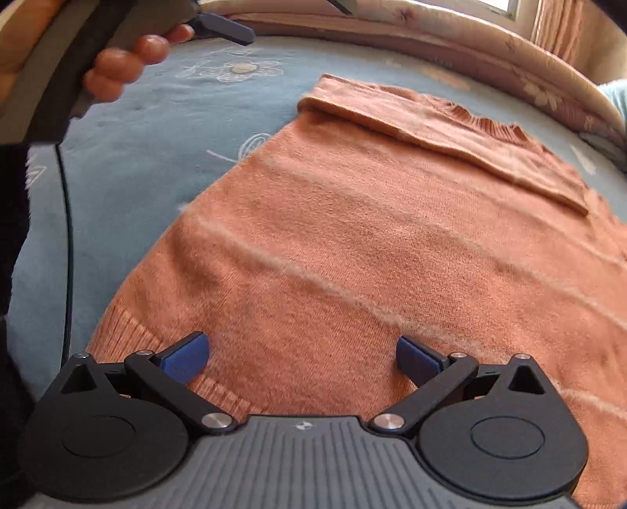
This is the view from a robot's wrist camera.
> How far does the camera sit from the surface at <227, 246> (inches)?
6.9 inches.
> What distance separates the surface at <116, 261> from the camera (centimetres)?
17.7 centimetres.
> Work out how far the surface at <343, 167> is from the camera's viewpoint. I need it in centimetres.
22.8 centimetres.
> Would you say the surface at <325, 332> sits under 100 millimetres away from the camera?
No.
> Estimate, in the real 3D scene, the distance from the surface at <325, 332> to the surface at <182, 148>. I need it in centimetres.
22.7 centimetres.
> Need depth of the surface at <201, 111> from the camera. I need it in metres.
0.308 metres.
